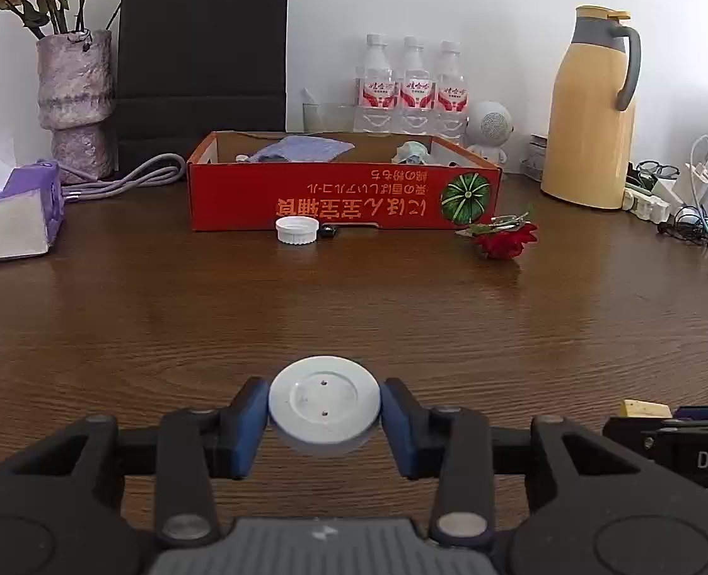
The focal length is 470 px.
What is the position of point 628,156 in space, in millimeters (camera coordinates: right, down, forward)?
(427, -196, 618)

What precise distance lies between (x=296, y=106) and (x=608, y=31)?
51.0 cm

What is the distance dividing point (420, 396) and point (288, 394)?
0.124 metres

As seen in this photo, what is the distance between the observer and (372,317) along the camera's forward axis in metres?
0.321

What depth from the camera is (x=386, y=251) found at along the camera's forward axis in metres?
0.433

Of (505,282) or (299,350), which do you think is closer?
(299,350)

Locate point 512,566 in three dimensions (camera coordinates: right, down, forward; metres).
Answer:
(0.021, 0.036, 0.051)

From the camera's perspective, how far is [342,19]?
674 mm

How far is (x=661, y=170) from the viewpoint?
2.803 ft

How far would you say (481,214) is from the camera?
0.494 m

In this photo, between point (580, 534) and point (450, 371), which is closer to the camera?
point (580, 534)

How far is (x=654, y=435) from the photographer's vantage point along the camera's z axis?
160 mm

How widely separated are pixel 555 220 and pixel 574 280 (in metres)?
0.189

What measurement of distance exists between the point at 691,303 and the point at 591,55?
404 millimetres

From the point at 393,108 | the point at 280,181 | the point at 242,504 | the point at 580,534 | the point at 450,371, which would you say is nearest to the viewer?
the point at 580,534

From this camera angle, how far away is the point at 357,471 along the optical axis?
199mm

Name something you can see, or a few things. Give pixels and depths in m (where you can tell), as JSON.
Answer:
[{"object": "white speaker", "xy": [492, 127], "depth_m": 0.719}, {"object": "black paper bag", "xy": [204, 57], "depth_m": 0.576}, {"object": "tissue pack", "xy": [7, 217], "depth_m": 0.344}, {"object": "purple cloth", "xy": [301, 147]}, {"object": "red rose", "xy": [507, 239], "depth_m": 0.408}, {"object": "red cardboard box", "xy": [347, 207], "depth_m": 0.463}]

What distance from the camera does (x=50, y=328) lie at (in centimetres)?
27.5
